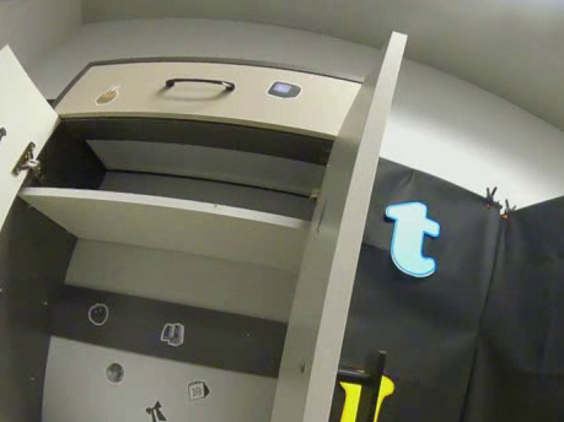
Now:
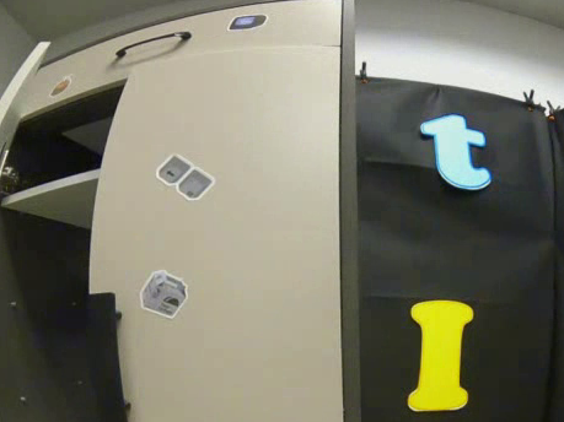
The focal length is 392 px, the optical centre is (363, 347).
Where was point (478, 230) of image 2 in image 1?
[413, 314]
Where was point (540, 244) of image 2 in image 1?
[464, 333]
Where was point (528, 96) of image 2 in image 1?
[490, 193]
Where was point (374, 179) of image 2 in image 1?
hidden
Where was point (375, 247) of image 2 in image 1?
hidden
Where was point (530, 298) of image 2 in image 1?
[446, 379]
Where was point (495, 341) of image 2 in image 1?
[409, 415]
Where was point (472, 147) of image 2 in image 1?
[426, 237]
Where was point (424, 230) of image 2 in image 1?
[365, 305]
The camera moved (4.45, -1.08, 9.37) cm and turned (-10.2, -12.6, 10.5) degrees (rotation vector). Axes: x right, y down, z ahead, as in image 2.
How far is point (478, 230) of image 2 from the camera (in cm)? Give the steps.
In image 1: (413, 314)
Lens distortion: too large to triangulate
Depth by eye ≈ 95.4 cm
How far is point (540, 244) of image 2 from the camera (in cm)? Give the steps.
In image 1: (464, 333)
Lens distortion: too large to triangulate
Depth by eye ≈ 97.5 cm
